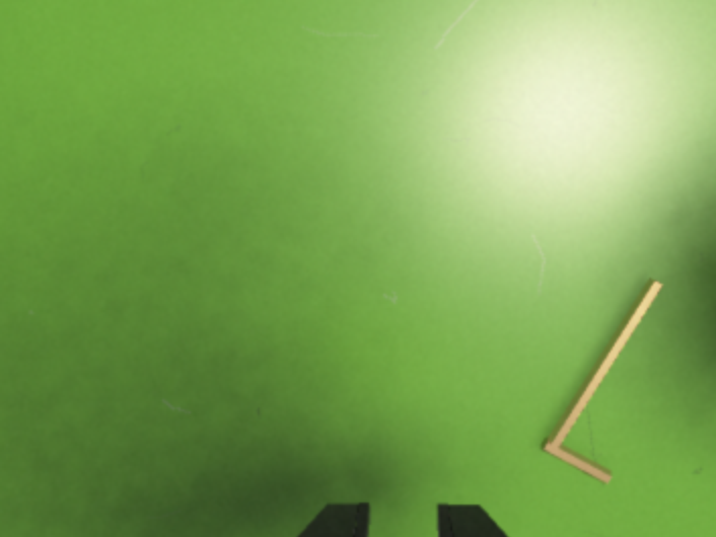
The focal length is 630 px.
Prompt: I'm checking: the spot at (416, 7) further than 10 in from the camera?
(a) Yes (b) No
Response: (b) No

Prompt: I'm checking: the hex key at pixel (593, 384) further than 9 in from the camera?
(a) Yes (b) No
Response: (b) No

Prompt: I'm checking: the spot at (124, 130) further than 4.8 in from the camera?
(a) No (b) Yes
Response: (b) Yes

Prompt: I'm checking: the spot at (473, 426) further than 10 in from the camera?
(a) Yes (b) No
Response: (b) No

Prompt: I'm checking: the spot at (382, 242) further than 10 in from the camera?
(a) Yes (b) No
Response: (b) No

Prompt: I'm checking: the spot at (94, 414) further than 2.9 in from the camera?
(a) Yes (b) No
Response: (a) Yes

